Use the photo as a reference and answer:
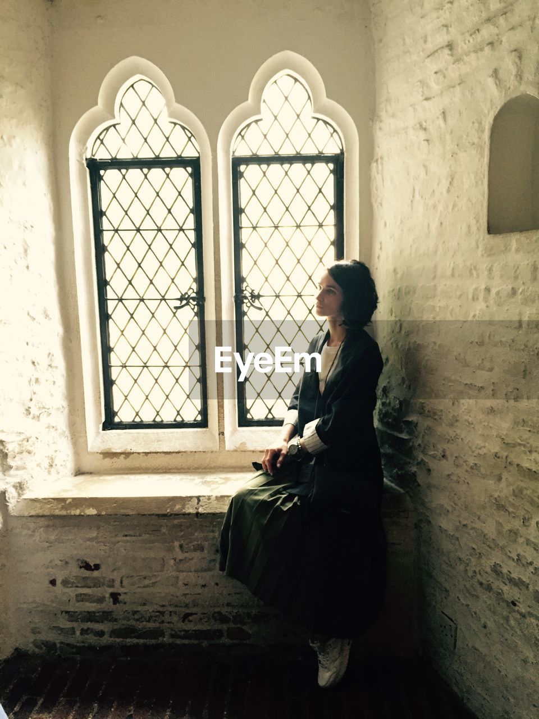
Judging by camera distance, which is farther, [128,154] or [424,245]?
[128,154]

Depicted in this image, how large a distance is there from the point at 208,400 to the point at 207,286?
29.2 inches

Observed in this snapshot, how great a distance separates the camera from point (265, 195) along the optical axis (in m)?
3.20

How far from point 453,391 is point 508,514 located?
0.57 meters

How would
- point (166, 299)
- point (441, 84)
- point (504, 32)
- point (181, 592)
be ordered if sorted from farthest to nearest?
point (166, 299)
point (181, 592)
point (441, 84)
point (504, 32)

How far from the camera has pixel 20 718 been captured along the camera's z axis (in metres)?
2.34

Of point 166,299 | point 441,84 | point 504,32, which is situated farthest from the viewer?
point 166,299

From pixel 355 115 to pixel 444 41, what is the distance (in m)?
0.75

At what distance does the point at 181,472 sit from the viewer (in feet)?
10.7

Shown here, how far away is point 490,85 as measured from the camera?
200 cm

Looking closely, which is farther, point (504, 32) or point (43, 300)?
point (43, 300)

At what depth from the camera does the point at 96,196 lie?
3.23 m

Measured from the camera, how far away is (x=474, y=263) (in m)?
2.15

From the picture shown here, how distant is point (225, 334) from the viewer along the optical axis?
10.6ft

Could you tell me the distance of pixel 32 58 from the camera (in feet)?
9.44

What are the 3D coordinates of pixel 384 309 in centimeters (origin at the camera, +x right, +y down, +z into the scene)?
(68, -29, 291)

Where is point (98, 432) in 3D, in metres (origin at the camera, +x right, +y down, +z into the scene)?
(-1.14, 0.49, 3.31)

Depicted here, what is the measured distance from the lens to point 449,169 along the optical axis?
7.51ft

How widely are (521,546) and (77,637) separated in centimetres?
238

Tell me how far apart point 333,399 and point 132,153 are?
6.95ft

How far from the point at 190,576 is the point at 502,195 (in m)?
2.46

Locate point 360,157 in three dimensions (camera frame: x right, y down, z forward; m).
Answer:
(0.55, -1.22, 3.00)
